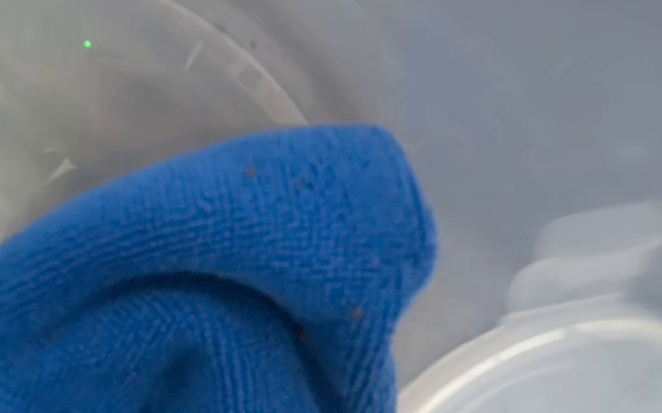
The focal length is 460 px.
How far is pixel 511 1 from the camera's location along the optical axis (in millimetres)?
124

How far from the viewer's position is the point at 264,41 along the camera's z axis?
0.105 metres

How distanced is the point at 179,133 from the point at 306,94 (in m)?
0.030

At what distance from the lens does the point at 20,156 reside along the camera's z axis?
3.54 inches

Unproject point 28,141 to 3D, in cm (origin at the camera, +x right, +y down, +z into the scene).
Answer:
(-6.5, -1.4, 9.0)

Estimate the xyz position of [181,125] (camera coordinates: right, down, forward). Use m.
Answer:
(-0.034, -0.017, 0.102)

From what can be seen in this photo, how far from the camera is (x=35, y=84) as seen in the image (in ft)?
0.292

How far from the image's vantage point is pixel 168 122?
0.330 ft

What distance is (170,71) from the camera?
0.099 metres

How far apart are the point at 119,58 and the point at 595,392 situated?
6.86 inches

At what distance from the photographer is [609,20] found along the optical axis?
0.443 feet

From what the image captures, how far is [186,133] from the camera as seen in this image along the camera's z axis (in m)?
0.103

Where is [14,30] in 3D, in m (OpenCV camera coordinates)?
(-0.063, -0.033, 0.086)

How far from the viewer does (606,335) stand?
6.41 inches
